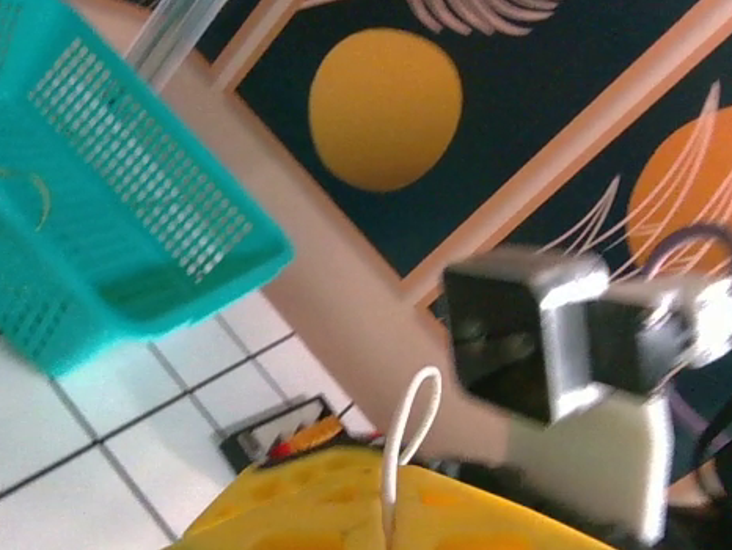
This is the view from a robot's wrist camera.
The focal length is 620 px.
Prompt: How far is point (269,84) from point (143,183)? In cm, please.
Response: 21.6 cm

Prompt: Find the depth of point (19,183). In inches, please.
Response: 20.9 in

